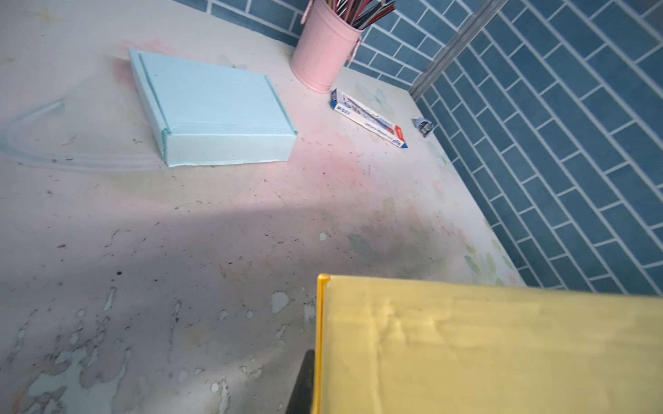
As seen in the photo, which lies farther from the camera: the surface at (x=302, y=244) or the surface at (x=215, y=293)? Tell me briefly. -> The farther one is the surface at (x=302, y=244).
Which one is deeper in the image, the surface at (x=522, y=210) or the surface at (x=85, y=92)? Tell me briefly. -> My answer is the surface at (x=522, y=210).
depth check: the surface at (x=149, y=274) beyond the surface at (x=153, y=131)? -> no
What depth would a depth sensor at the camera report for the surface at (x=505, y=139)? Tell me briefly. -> Approximately 25.3 in.
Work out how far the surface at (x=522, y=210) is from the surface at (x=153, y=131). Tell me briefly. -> About 32.2 in.
